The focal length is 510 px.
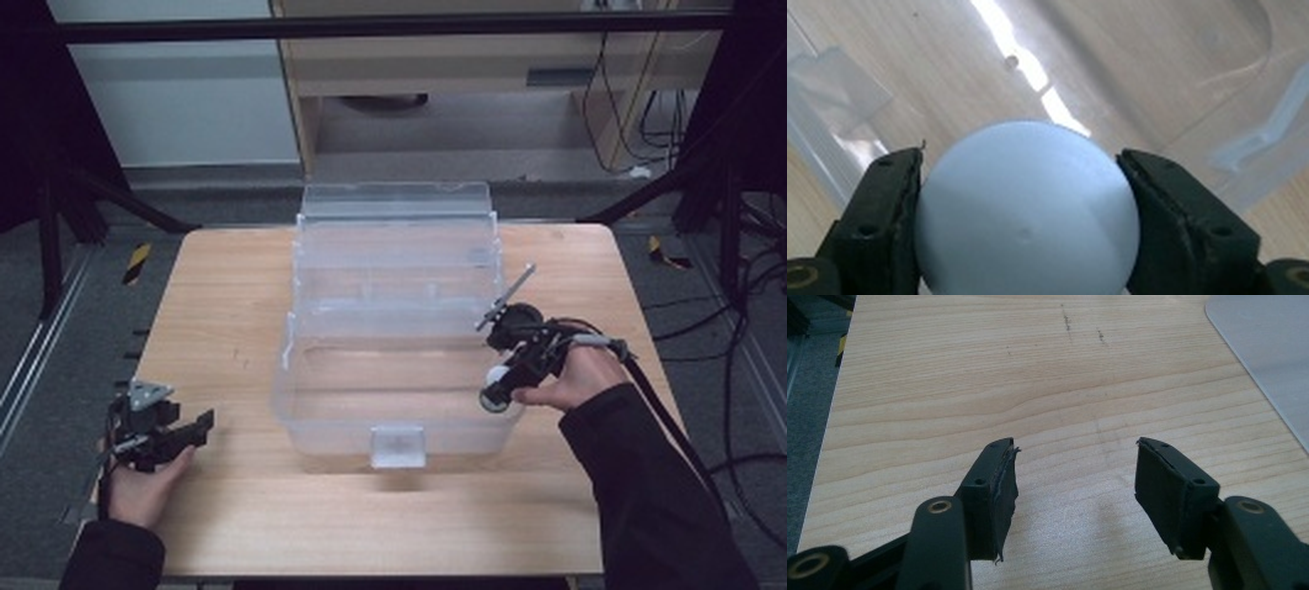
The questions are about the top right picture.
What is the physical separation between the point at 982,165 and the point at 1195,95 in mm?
176

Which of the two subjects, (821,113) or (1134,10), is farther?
(1134,10)

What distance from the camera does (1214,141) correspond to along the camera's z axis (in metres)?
0.241

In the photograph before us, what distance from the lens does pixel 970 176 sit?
3.31 inches

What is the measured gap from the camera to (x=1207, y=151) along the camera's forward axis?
0.241m

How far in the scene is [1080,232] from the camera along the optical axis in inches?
3.28

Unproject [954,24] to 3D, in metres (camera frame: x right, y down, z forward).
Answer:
(-0.043, -0.056, 0.229)

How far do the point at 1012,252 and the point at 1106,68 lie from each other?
167 mm

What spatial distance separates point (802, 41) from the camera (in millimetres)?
220

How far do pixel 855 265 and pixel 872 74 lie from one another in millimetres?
172

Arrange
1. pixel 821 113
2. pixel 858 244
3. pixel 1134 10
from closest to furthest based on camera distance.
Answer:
pixel 858 244 < pixel 821 113 < pixel 1134 10

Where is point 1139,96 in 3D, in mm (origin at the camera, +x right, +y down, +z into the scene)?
(40, -23, 238)

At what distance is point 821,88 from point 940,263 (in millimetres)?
169

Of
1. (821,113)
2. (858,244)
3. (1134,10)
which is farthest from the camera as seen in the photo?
(1134,10)

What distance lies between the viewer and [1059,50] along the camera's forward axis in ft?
0.770

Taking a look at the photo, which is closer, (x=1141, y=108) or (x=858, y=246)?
(x=858, y=246)

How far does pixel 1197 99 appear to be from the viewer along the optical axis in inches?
9.51

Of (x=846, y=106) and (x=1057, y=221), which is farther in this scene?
(x=846, y=106)

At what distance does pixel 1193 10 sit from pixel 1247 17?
0.025 metres

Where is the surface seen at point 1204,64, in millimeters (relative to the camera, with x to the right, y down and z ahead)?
(69, -37, 243)

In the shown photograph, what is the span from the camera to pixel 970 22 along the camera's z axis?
230 millimetres

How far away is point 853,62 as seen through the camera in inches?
8.77
